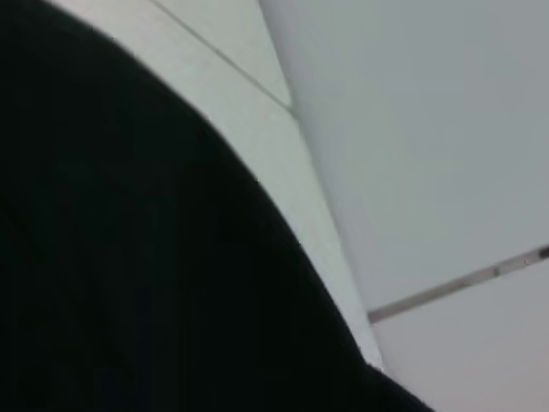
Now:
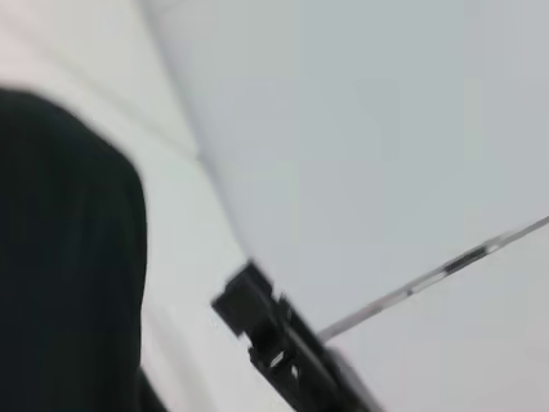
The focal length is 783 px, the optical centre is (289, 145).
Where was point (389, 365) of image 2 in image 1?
[469, 344]
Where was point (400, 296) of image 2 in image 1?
[486, 275]
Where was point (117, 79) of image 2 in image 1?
[216, 25]
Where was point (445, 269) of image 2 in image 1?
[539, 253]
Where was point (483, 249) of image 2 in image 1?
out of view
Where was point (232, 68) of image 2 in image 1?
[333, 20]
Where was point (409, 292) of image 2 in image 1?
[496, 272]
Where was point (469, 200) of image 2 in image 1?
out of view
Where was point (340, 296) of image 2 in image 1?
[424, 268]
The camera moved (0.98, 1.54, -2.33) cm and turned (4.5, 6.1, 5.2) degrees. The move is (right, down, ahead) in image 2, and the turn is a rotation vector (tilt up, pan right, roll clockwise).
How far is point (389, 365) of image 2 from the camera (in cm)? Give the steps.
In image 1: (469, 344)
Lens distortion: small
With the camera's turn undone = (469, 344) rotated by (-4.5, -6.1, -5.2) degrees = (406, 393)
Disparity in y = 393 - 365 = 28 px
Pixels from centre = 393 - 145 = 248 px
Depth = (focal length · move down - pixels from centre · move ahead) / disparity = (783 · 1.54 - 248 · (-2.33)) / 28 = (1205.82 - (-577.84)) / 28 = 1783.66 / 28 = 63.7 cm
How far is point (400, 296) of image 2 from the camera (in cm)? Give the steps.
In image 1: (486, 275)
Lens distortion: small
With the camera's turn undone = (486, 275) rotated by (-4.5, -6.1, -5.2) degrees = (415, 321)
Disparity in y = 321 - 296 = 25 px
Pixels from centre = 321 - 145 = 176 px
Depth = (focal length · move down - pixels from centre · move ahead) / disparity = (783 · 1.54 - 176 · (-2.33)) / 25 = (1205.82 - (-410.08)) / 25 = 1615.9 / 25 = 64.6 cm
